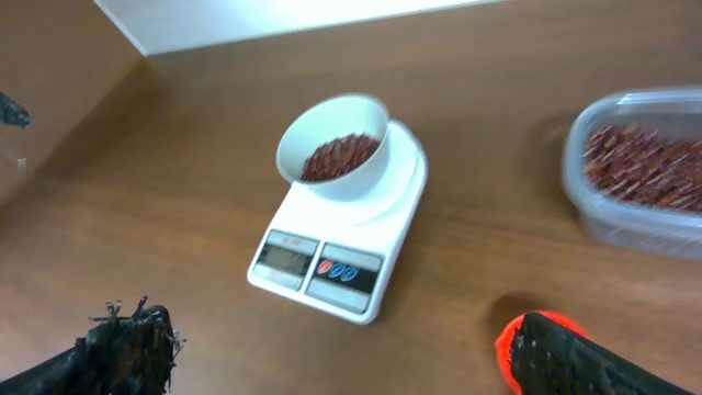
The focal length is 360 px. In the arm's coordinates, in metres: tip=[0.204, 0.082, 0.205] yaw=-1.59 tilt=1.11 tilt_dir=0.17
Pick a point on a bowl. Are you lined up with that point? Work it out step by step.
Bowl: pixel (349, 114)
Where the gripper would land if lowered vertically: below the image
Offset right in the image ≈ -0.060 m
Offset up in the image ≈ 0.282 m
Image right, in the arm's axes = (cos(yaw), sin(yaw)) = (cos(-1.59), sin(-1.59)) = (-0.019, -1.000)
Image up, in the arm's axes = (-sin(yaw), cos(yaw)) = (1.000, -0.019)
Move = offset right × image right + offset up × image up = -0.060 × (-0.019, -1.000) + 0.282 × (1.000, -0.019) = (0.283, 0.055) m
Target = tip + move = (0.204, 0.082) + (0.283, 0.055) = (0.487, 0.137) m
Length of the move = √(0.283² + 0.055²) = 0.288 m
Lined up (within 0.02 m)? 0.288 ≥ 0.02, so no
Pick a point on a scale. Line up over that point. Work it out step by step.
Scale: pixel (327, 251)
Where the gripper would land if lowered vertically: below the image
Offset right in the image ≈ -0.101 m
Offset up in the image ≈ 0.142 m
Image right, in the arm's axes = (cos(yaw), sin(yaw)) = (cos(-1.59), sin(-1.59)) = (-0.019, -1.000)
Image up, in the arm's axes = (-sin(yaw), cos(yaw)) = (1.000, -0.019)
Move = offset right × image right + offset up × image up = -0.101 × (-0.019, -1.000) + 0.142 × (1.000, -0.019) = (0.144, 0.098) m
Target = tip + move = (0.204, 0.082) + (0.144, 0.098) = (0.348, 0.180) m
Length of the move = √(0.144² + 0.098²) = 0.174 m
Lined up before moving (within 0.02 m)? 0.174 ≥ 0.02, so no
